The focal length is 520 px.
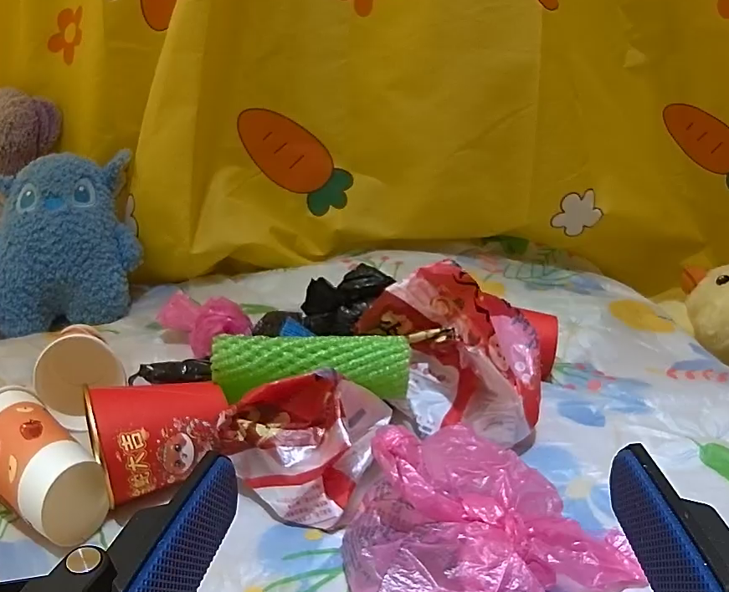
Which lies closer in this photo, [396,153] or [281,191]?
[396,153]

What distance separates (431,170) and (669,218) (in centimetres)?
35.1

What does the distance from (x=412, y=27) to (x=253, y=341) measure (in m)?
0.390

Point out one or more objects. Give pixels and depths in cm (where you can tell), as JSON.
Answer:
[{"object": "yellow carrot-print curtain", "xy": [431, 39], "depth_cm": 49.0}, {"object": "green foam net", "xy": [308, 361]}, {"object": "crumpled pink plastic bag", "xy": [456, 566], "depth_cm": 17.9}, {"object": "floral table cover", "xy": [615, 407], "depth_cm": 34.6}]

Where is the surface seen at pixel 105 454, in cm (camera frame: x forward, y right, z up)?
(23.1, -13.6, -7.9)

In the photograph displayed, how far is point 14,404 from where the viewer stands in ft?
0.781

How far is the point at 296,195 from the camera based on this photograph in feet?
2.038

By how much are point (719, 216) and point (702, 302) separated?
197mm

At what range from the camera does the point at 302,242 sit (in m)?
0.625

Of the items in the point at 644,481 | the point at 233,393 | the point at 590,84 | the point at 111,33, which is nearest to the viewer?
the point at 644,481

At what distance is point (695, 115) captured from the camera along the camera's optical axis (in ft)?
1.838

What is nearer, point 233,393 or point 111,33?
point 233,393

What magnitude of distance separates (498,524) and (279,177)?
506 millimetres

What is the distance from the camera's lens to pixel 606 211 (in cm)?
56.4

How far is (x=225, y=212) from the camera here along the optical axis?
558 mm

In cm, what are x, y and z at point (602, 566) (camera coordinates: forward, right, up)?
(19.0, 10.5, -12.3)

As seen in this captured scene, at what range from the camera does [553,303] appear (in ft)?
1.673

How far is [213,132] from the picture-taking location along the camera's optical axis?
1.757ft
